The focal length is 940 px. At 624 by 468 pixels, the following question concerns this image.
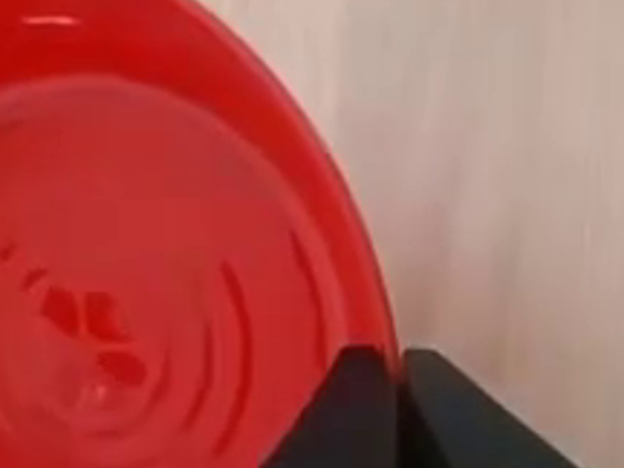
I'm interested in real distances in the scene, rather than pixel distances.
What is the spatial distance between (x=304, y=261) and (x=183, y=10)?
41mm

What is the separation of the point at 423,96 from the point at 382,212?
27 millimetres

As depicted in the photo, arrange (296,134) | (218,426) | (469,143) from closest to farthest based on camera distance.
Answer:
(296,134), (218,426), (469,143)

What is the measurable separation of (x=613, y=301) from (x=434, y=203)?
0.04m

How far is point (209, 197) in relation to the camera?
14.2 centimetres

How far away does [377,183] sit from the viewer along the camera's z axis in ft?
0.70

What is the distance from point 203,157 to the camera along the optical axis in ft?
0.47

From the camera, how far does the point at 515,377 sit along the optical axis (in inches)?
7.71

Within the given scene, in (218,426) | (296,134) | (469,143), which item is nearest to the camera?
(296,134)

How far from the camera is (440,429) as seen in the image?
0.273 ft

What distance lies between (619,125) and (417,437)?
0.427ft

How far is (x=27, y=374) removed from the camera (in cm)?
15.2

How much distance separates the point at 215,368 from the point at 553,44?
0.356 feet

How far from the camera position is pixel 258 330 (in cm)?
14.0

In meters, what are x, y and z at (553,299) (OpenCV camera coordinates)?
(0.050, 0.014, 0.196)

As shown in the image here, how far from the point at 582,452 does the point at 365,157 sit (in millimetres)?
79

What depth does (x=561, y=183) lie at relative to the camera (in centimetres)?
19.9

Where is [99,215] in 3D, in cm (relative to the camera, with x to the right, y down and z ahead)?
(-3.3, -0.3, 14.7)

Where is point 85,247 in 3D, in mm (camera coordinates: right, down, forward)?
(-36, 2, 148)

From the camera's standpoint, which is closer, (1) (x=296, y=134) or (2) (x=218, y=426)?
(1) (x=296, y=134)

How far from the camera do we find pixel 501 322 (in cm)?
19.9

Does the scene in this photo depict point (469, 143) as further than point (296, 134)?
Yes
